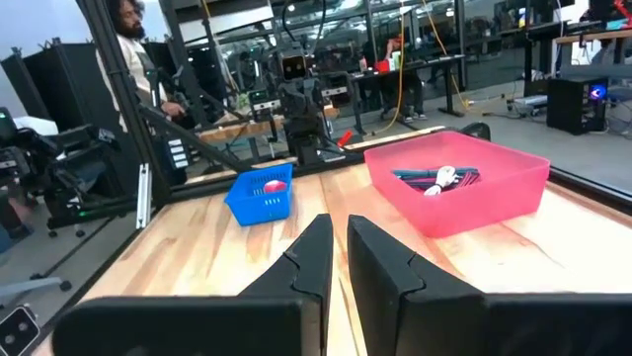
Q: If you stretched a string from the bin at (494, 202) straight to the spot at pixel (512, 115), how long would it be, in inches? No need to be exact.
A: 165 inches
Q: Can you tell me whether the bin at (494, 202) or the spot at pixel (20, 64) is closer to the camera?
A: the bin at (494, 202)
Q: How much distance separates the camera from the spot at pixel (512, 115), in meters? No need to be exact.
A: 3.89 meters
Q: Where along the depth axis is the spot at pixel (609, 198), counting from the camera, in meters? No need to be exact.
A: 0.41 meters
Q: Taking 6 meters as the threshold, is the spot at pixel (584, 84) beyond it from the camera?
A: nope
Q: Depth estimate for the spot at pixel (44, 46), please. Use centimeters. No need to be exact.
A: 329 centimeters
